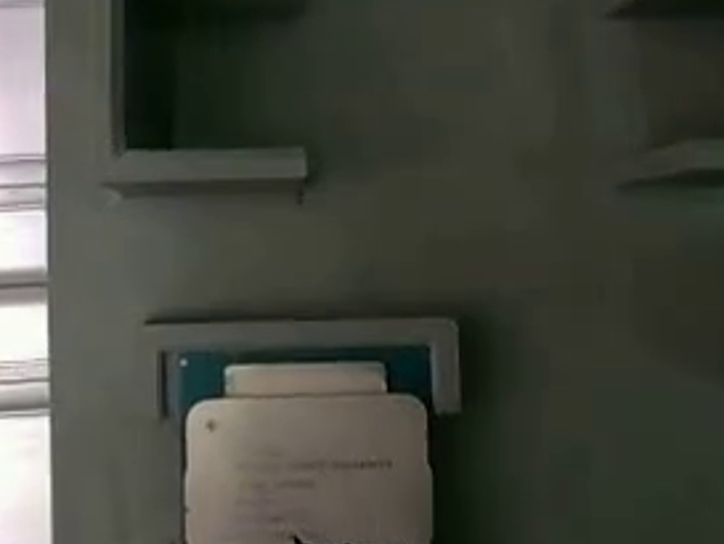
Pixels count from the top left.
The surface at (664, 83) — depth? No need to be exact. About 8 inches
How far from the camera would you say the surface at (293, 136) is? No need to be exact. About 8 inches
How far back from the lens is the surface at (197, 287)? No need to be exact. About 8 inches
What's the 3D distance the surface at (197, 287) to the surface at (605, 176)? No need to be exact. About 3 inches
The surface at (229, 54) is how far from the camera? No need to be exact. About 8 inches
